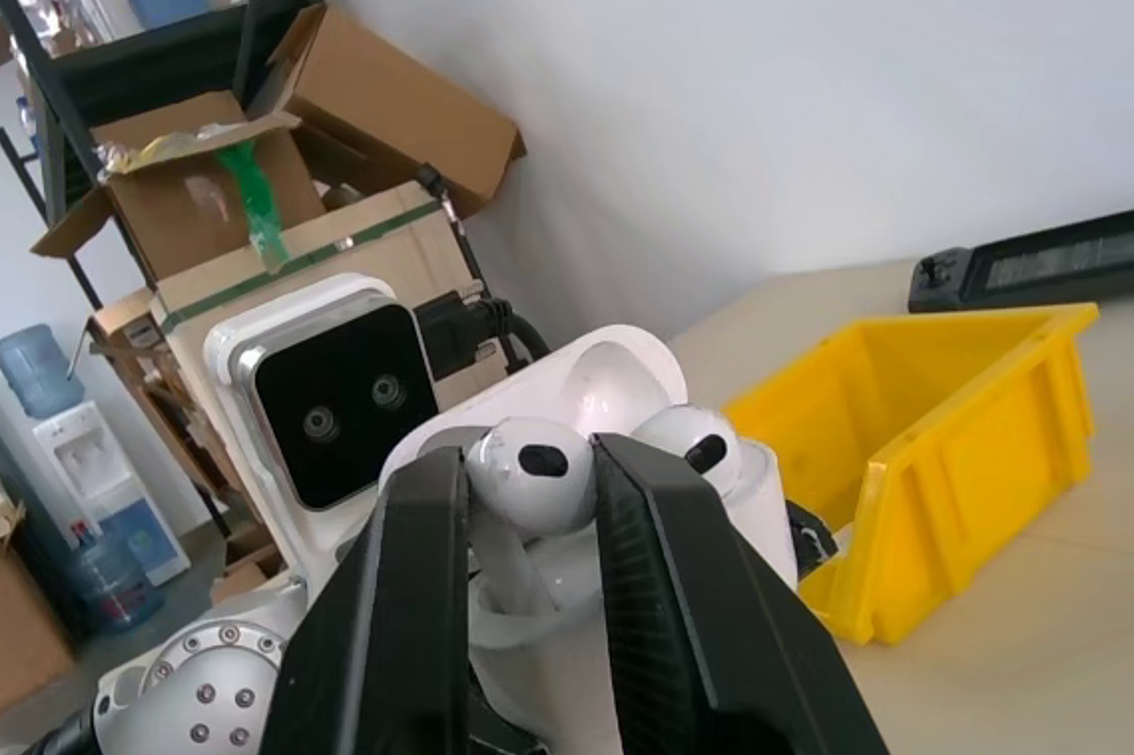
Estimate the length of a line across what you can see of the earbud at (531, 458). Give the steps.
Actual size ~ 1.4 cm
Opposite edges: (531, 419), (531, 532)
Size in the image = 532 - 419 = 113 px
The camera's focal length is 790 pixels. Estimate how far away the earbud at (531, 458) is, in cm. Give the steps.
Distance from the camera = focal length * actual size / size in the image = 790 * 1.4 / 113 = 9.8 cm
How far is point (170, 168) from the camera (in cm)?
103.5
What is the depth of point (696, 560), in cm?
6.8
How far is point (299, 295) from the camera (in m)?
0.19
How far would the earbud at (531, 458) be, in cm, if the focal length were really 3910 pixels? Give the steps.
Distance from the camera = focal length * actual size / size in the image = 3910 * 1.4 / 113 = 48.4 cm
